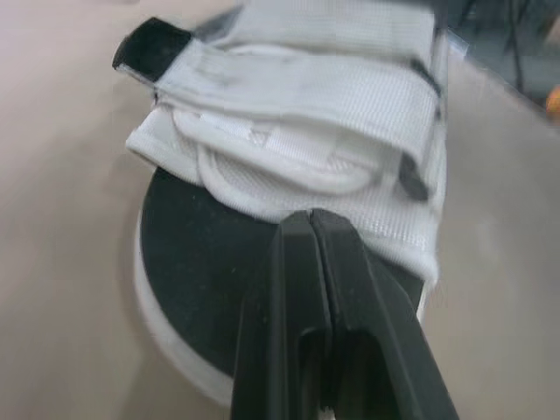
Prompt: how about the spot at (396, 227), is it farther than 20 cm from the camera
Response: No.

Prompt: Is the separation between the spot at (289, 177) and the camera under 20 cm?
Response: Yes.

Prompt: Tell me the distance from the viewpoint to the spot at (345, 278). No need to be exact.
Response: About 6 cm.

